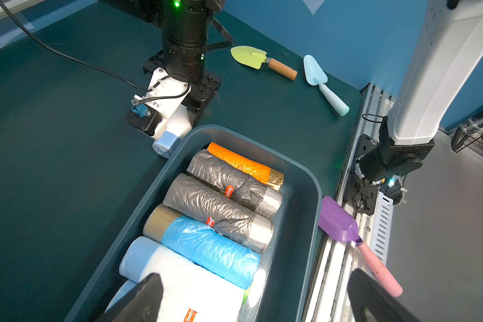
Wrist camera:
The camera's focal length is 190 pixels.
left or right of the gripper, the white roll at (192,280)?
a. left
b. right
a
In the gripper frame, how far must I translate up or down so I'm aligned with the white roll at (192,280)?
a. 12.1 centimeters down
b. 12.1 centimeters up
a
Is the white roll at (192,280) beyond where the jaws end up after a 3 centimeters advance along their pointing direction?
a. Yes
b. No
a
